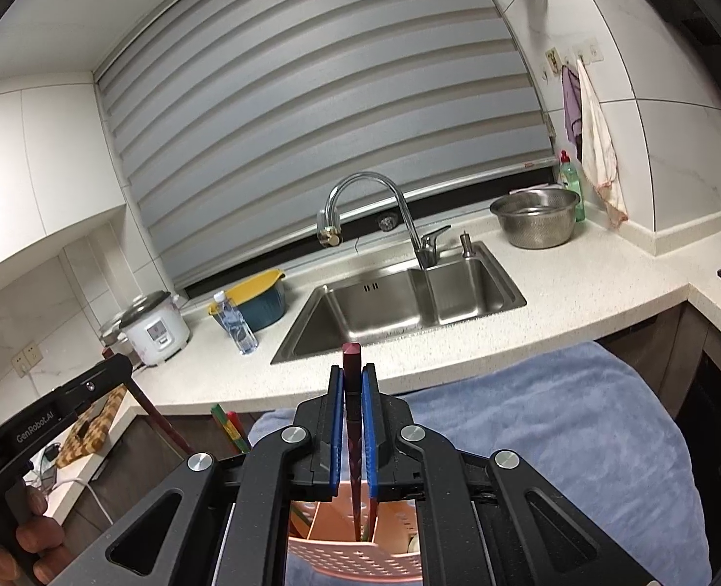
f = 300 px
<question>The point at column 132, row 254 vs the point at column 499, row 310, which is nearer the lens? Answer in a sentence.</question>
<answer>Of the point at column 499, row 310 and the point at column 132, row 254, the one nearer the lens is the point at column 499, row 310.</answer>
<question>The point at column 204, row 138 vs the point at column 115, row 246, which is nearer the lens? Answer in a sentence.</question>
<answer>Of the point at column 115, row 246 and the point at column 204, row 138, the one nearer the lens is the point at column 204, row 138.</answer>
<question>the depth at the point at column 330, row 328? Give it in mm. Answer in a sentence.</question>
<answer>The point at column 330, row 328 sits 960 mm from the camera.</answer>
